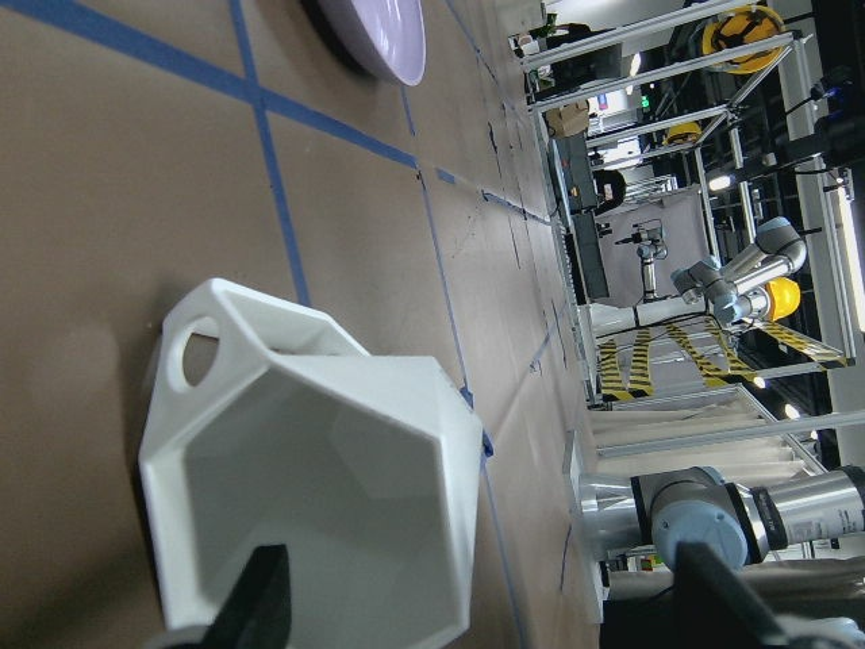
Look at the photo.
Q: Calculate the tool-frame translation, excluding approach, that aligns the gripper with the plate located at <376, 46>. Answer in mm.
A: left 44, up 188
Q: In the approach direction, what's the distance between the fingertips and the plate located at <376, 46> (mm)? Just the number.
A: 193
